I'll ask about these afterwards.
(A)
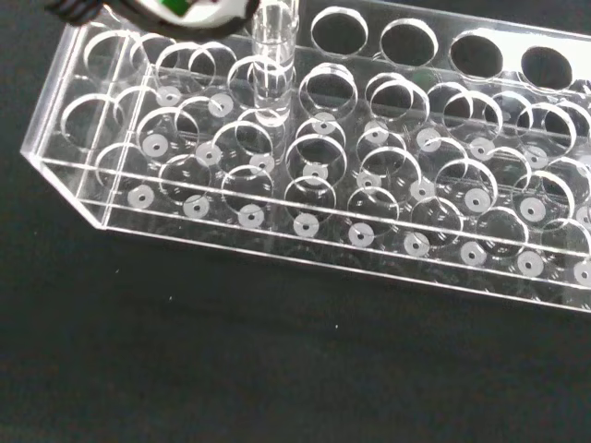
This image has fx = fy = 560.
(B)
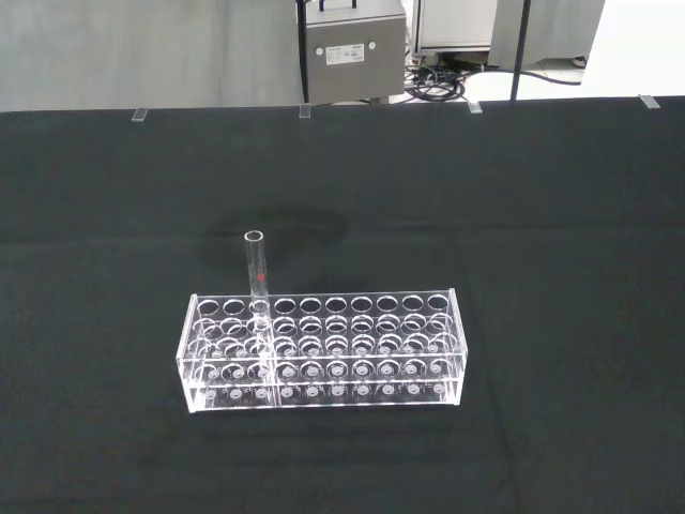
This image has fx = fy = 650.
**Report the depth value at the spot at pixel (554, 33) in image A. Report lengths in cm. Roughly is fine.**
Around 20 cm

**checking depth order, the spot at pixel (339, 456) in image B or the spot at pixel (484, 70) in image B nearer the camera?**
The spot at pixel (339, 456) in image B

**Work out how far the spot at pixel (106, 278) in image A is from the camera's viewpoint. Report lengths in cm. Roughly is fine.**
Around 24 cm

